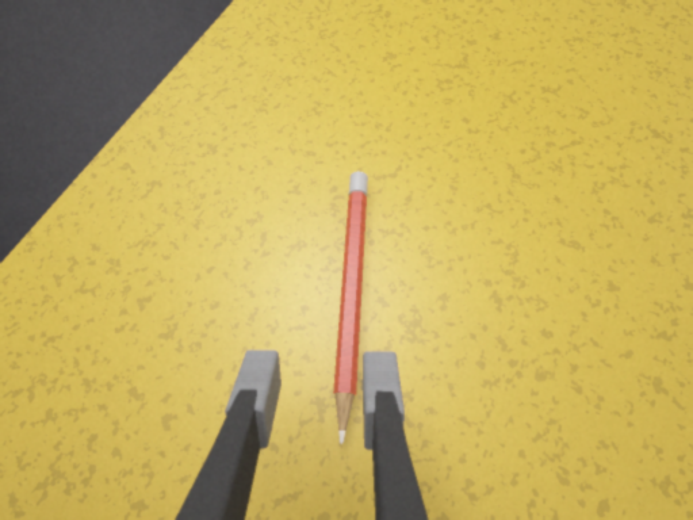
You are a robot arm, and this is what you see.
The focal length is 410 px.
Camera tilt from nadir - 26°
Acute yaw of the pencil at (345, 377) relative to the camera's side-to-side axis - 86°
